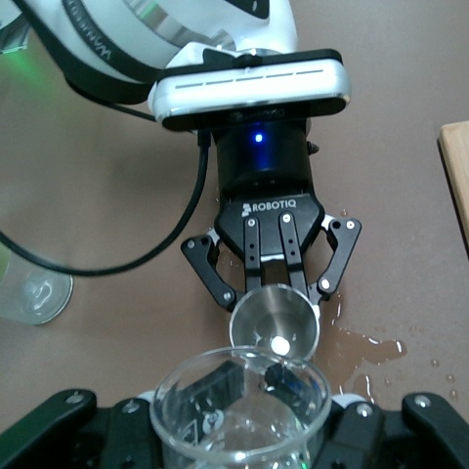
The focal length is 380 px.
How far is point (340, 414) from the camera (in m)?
0.11
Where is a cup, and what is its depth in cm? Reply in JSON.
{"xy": [237, 407], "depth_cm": 12.1}
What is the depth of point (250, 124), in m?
0.22
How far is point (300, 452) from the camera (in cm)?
8.7
